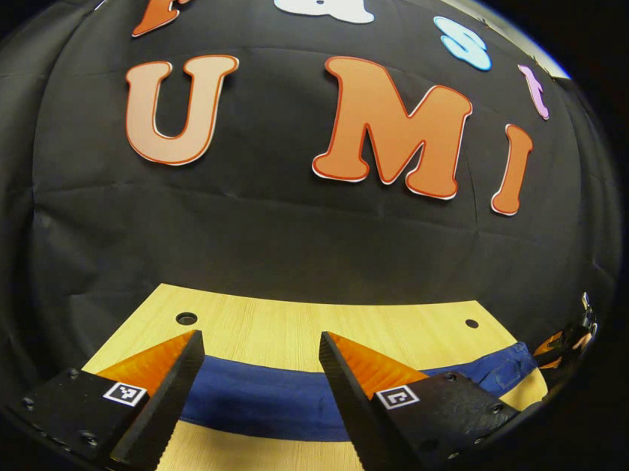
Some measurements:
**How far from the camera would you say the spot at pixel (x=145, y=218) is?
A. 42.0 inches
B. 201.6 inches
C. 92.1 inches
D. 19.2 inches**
D

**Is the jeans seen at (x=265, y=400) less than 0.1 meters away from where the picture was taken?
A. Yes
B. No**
B

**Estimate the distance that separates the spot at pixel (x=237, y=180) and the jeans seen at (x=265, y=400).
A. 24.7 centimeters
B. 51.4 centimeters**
B

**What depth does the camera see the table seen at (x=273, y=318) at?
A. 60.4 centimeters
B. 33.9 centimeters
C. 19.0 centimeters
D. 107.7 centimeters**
A

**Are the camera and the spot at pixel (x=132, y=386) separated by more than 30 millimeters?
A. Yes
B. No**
A

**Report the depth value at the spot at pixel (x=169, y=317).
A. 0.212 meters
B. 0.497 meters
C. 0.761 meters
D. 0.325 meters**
B

